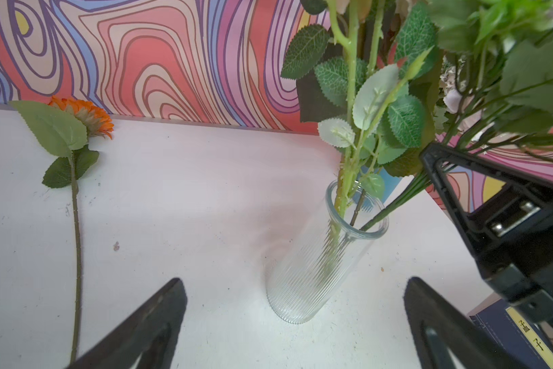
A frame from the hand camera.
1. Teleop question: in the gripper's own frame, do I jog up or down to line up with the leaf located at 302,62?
up
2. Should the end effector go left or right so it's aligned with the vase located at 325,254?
right
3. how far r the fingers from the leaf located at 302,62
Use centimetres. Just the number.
13.8
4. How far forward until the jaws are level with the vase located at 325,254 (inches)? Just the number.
4.1
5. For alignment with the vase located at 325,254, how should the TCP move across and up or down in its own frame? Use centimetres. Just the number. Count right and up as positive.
[3.3, -9.3]
